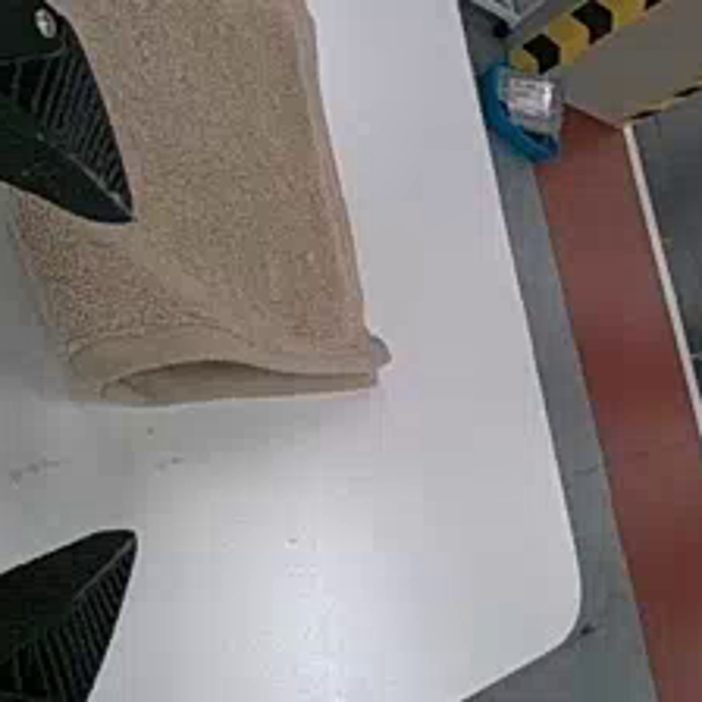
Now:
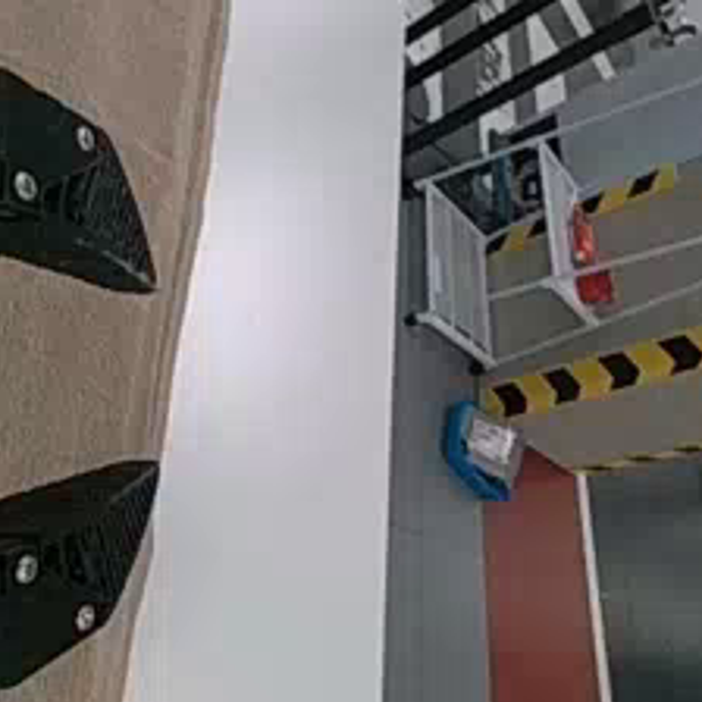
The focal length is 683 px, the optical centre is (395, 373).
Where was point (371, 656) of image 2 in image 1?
[462, 67]
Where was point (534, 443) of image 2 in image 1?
[573, 100]
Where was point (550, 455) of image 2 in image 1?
[592, 112]
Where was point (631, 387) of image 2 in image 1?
[664, 1]
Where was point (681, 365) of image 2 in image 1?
out of view
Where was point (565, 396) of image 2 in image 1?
[598, 31]
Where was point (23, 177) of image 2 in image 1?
moved
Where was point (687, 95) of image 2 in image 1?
out of view
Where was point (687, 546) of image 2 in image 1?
out of view
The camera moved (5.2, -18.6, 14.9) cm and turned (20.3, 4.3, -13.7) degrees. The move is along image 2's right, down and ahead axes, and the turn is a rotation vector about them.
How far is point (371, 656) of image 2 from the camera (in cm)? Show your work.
Match in image 1: (462, 67)
Lens distortion: small
With the camera's turn undone = (462, 67) rotated by (-20.3, -4.3, 13.7) degrees = (444, 342)
Shift in y = 342 - 656 = -314 px
Pixels from centre = 342 - 373 = -31 px
Depth = (focal length * move down - pixels from centre * move ahead) / shift = (683 * (-18.6) - (-31) * 14.9) / (-314) = (-12703.8 - (-461.9)) / (-314) = -12241.9 / (-314) = 39.0 cm
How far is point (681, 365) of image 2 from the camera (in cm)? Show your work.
Match in image 1: out of view, so can't triangulate
Estimated depth ≈ 201.2 cm
